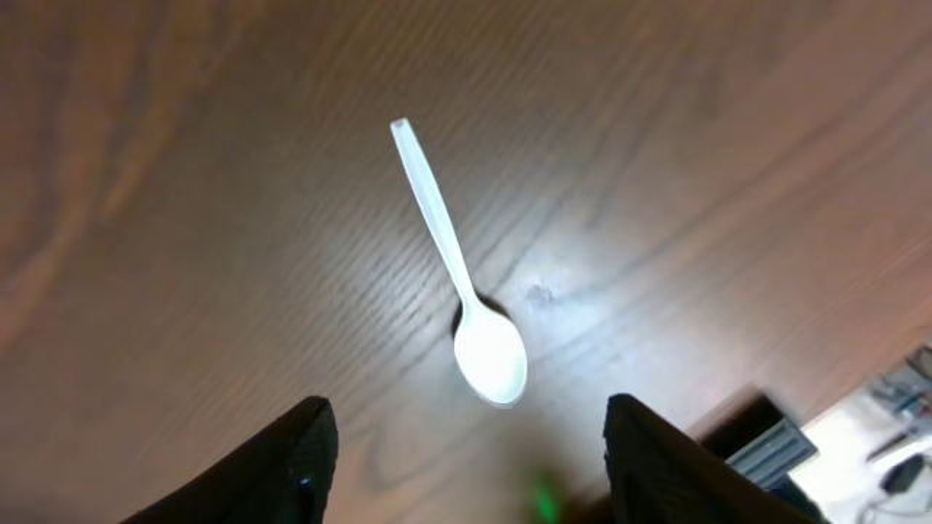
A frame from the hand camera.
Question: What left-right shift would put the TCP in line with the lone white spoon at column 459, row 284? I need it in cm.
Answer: 0.2 cm to the left

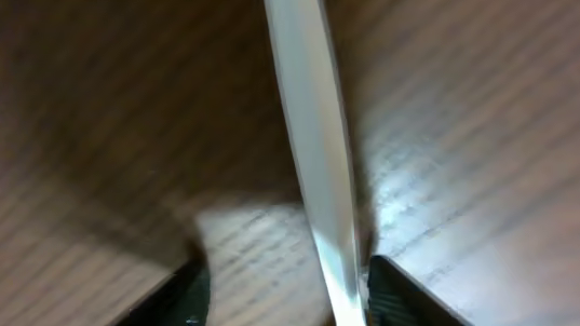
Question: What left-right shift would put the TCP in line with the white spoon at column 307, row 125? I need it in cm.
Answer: 0.6 cm to the right

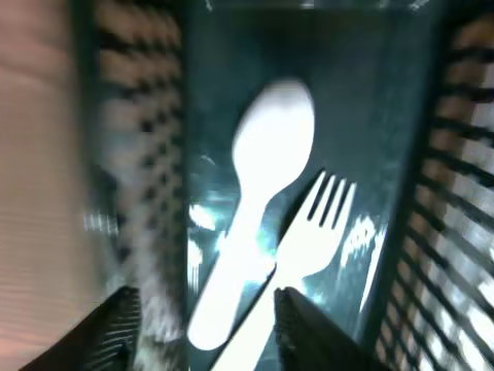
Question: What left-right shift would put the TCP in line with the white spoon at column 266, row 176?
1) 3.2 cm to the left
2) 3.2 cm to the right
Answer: 2

